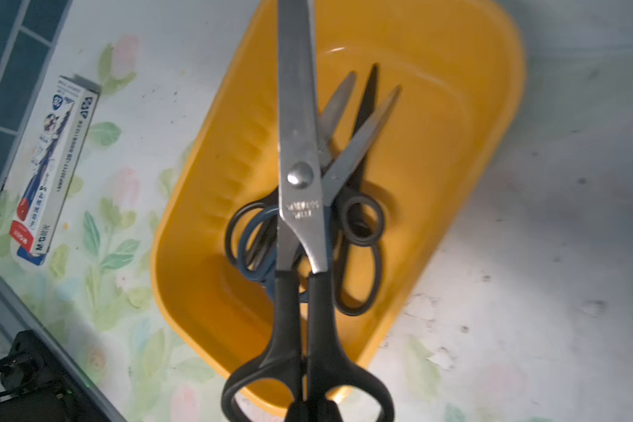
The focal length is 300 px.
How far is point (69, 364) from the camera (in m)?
0.334
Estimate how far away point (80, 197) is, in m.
0.338
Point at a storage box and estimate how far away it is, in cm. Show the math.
Location: (50, 150)
Edges: (18, 242), (72, 81)
Apparent size = √((72 - 18)² + (242 - 81)²) = 170 px
Actual size ≈ 18.3 cm
Distance = focal length · actual size / apparent size = 300 · 18.3 / 170 = 32.3 cm
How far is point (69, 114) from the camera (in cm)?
32.7
